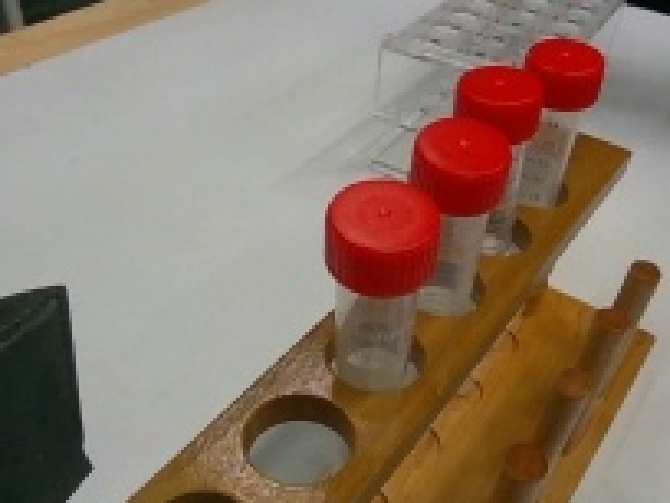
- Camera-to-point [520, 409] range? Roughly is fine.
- 24 cm
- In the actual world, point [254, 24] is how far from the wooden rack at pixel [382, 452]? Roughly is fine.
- 45 cm
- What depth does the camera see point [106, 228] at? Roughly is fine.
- 33 cm
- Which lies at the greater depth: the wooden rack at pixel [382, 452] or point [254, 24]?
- Point [254, 24]
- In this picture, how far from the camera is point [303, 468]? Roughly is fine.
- 24 cm
